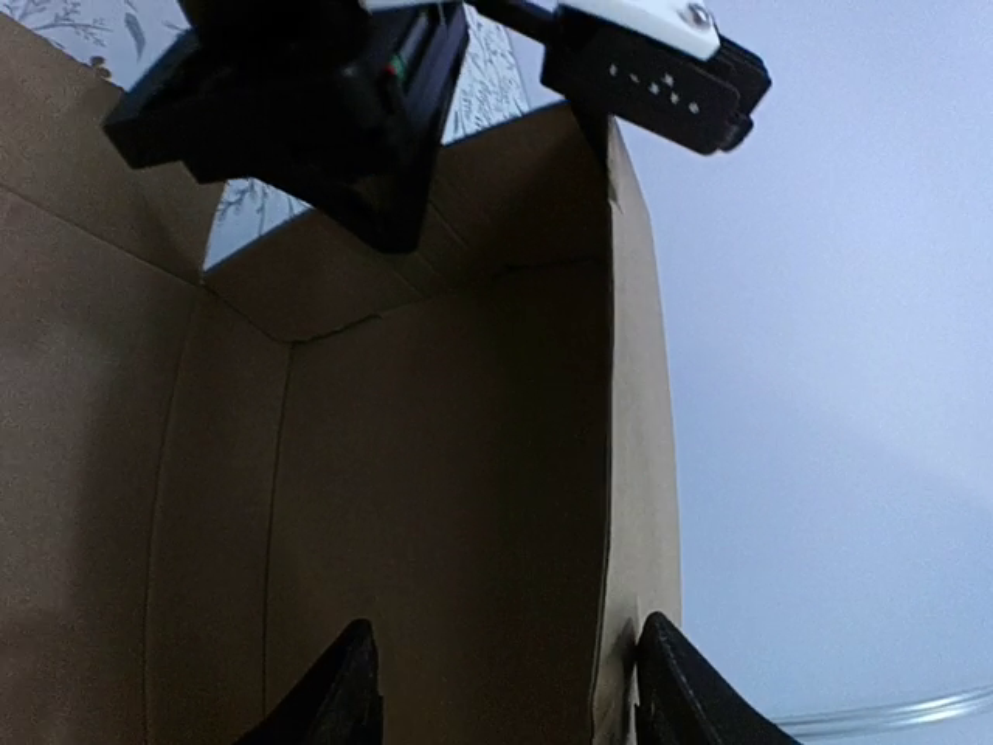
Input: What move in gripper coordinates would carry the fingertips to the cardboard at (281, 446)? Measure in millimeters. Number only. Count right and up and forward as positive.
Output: (-96, -35, 122)
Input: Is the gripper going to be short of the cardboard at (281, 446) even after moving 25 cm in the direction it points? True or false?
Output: false
